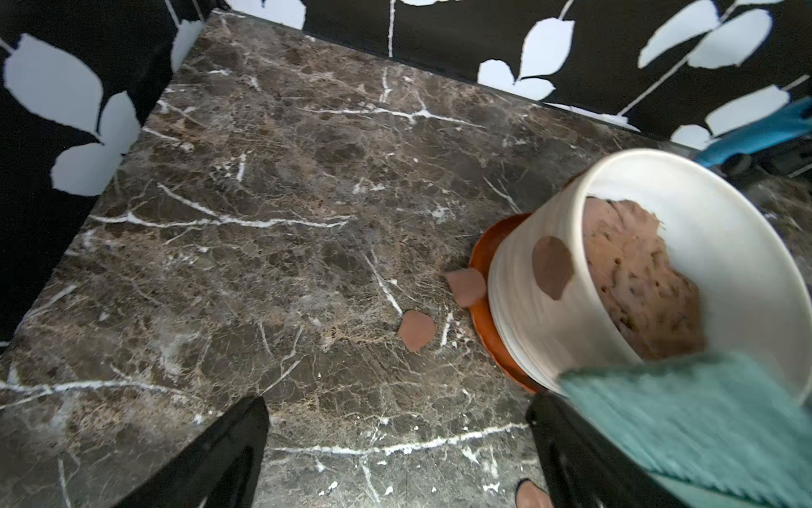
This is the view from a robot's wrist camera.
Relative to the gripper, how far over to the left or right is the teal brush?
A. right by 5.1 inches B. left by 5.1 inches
A. right by 5.1 inches

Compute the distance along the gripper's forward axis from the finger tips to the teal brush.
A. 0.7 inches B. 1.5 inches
A. 0.7 inches

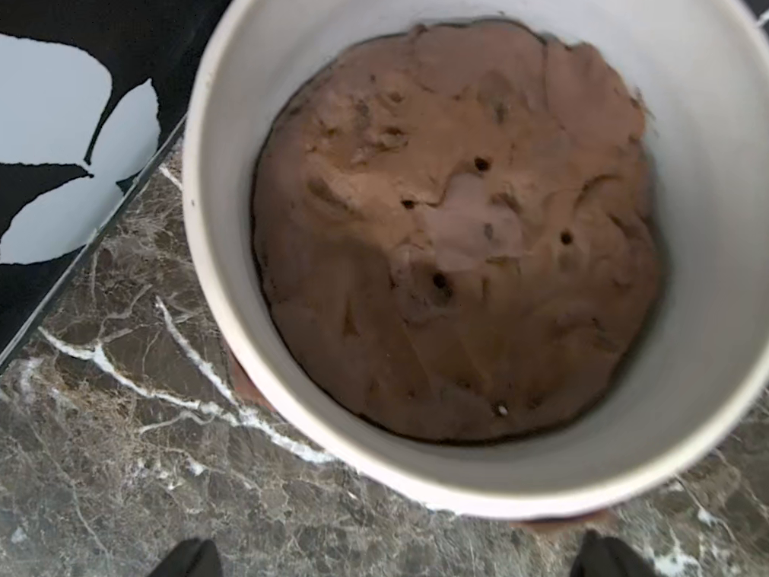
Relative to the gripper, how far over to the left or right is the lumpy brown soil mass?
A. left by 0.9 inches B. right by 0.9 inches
B. right by 0.9 inches

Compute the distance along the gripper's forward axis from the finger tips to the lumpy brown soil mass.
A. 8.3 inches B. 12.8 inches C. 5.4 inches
C. 5.4 inches

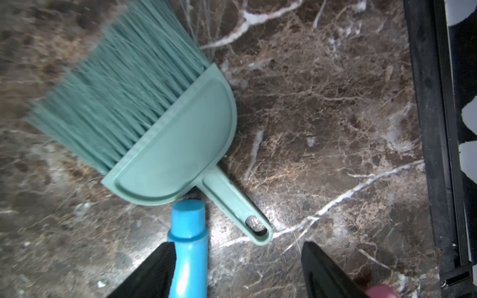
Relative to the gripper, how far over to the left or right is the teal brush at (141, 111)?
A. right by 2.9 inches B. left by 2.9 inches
B. left by 2.9 inches

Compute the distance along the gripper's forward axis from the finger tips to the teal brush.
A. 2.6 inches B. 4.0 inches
A. 2.6 inches

